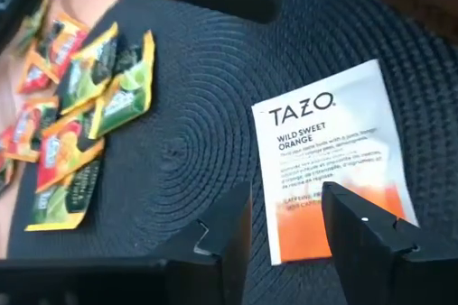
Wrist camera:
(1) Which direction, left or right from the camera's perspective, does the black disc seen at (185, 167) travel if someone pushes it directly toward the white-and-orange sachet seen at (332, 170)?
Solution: right
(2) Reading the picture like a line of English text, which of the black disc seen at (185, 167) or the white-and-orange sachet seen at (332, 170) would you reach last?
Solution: the white-and-orange sachet
